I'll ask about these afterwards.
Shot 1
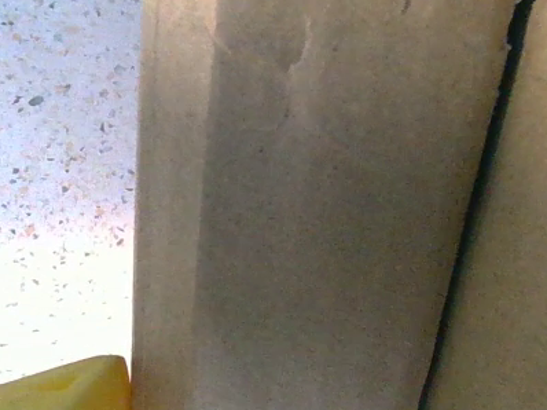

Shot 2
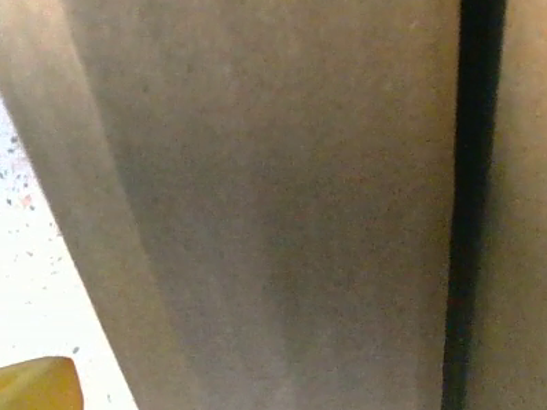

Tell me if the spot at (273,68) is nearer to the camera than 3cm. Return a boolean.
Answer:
false
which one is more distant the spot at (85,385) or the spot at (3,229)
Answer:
the spot at (85,385)
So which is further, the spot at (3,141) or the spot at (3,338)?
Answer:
the spot at (3,338)
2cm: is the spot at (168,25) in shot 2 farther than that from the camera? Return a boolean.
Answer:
true
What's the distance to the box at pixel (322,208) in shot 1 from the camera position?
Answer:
6.1cm
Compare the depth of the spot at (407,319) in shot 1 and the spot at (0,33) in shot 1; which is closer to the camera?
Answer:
the spot at (407,319) in shot 1
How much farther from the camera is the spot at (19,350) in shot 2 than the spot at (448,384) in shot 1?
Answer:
18.2cm
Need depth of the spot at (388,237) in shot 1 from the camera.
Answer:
6.2cm
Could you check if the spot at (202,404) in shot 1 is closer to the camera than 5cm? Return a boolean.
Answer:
false
